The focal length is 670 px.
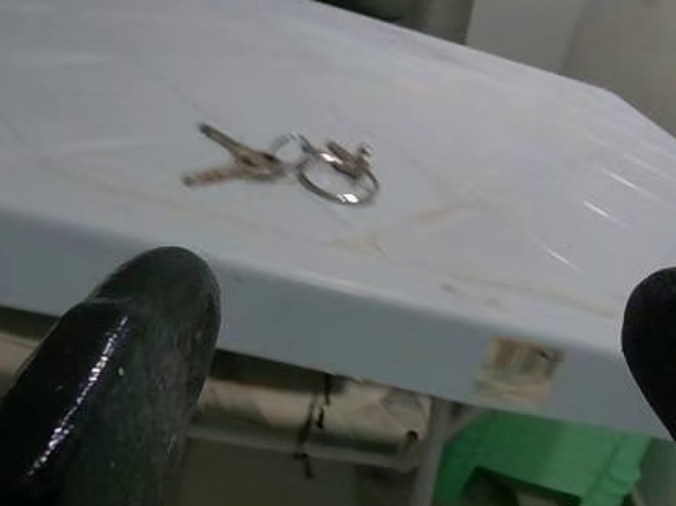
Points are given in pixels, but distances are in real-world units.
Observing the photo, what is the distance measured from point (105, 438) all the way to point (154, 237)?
19.3 cm

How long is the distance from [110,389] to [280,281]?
18.6cm

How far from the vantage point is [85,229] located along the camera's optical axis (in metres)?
0.244

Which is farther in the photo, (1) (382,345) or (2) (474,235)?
(2) (474,235)

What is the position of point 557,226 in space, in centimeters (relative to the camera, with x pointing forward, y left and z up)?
(38.8, -13.1, 1.6)

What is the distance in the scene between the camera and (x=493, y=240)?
1.117ft

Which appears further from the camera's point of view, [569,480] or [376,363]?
[569,480]

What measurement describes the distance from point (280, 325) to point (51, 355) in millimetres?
188

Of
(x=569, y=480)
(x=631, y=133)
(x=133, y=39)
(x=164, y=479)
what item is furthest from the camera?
(x=569, y=480)

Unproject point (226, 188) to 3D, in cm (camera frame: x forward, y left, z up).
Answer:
(30.7, 5.0, 2.9)

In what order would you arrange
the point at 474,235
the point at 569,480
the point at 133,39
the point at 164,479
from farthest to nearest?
the point at 569,480 > the point at 133,39 > the point at 474,235 > the point at 164,479

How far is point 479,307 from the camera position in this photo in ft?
0.895

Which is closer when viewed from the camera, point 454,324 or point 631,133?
point 454,324

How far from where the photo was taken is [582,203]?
1.449ft

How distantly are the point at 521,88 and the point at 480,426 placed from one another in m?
0.549

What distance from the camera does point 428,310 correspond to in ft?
0.857

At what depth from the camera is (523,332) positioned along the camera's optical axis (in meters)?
0.266

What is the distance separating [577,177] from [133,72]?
12.75 inches

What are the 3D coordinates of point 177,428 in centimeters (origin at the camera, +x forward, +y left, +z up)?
(9.1, 2.1, -2.3)

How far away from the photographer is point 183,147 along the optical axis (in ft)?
1.095

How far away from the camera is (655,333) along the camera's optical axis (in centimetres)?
9.2

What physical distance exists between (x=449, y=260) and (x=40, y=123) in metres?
0.200

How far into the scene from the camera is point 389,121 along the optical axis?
47.9cm
